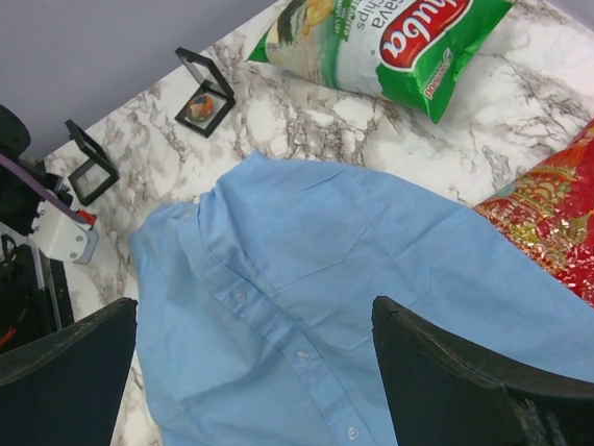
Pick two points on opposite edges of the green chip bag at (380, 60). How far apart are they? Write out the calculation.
Real size ~ 25.9 cm
Endpoints: (255, 60), (468, 60)
Apparent size = 468 - 255 = 213 px
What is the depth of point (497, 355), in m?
0.090
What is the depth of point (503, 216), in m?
0.370
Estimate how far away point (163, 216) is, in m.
0.436
